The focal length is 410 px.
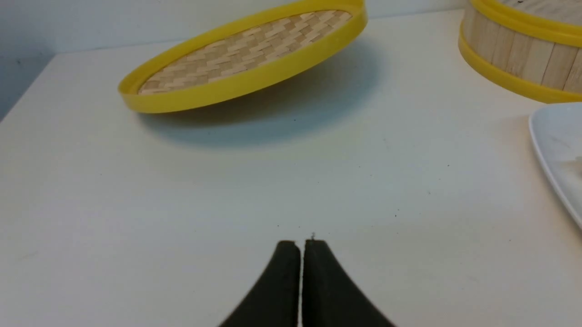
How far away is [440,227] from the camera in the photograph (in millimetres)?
282

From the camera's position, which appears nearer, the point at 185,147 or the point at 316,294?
the point at 316,294

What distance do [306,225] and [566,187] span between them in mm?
185

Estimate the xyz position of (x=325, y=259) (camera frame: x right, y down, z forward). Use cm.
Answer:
(0.8, 2.2, 10.1)

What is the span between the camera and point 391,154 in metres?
0.345

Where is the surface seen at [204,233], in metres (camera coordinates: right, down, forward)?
(-0.064, 0.047, 0.296)

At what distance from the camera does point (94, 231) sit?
1.003ft

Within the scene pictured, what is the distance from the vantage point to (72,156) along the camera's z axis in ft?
1.248

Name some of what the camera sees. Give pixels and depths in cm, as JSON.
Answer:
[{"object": "bare white desk", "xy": [227, 190], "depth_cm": 32.8}]

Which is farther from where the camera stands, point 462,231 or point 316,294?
point 462,231

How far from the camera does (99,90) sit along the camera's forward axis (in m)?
0.471

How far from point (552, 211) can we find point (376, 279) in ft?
0.448

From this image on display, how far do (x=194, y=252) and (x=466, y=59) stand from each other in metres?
0.352

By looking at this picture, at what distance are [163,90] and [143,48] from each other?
0.182 metres

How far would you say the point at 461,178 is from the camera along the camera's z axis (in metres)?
0.317

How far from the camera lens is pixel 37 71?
0.587m

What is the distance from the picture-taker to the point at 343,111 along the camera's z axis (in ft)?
1.314

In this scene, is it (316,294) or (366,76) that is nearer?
(316,294)
